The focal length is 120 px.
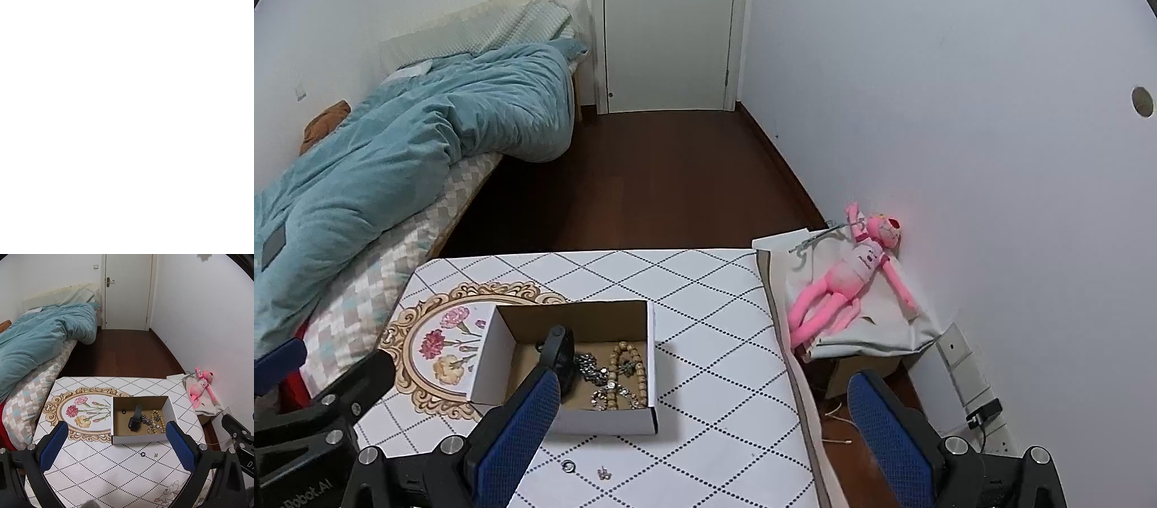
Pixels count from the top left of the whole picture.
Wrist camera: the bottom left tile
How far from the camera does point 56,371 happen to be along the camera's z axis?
0.52 m

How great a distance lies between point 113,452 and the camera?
0.911 ft

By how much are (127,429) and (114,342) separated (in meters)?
1.56

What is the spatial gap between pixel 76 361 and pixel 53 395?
99.9 cm

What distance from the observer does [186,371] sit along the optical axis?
117.3 centimetres

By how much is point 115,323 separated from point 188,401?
81.39 inches

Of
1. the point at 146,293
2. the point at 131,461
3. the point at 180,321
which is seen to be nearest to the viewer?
the point at 131,461

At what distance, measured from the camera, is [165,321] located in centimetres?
155.7

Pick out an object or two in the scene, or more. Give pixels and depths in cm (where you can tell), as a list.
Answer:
- black smartwatch (135, 419): 31.2 cm
- teal duvet (17, 348): 32.7 cm
- tiny earring (155, 454): 28.1 cm
- open white cardboard box (139, 438): 27.4 cm
- bead bracelet (158, 417)
- table (96, 469): 23.7 cm

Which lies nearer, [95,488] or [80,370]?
[95,488]

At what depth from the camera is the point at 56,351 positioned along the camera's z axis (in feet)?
1.74

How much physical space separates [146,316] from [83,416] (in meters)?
2.20

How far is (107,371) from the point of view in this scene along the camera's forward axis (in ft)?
3.99

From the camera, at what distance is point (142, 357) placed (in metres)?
1.47

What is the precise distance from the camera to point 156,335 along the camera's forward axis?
1.95m

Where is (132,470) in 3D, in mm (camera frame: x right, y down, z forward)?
(20, 228, 245)

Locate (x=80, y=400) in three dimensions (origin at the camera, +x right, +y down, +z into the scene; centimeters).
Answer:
(-16.2, 6.6, 39.4)

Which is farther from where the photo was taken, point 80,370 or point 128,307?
point 128,307
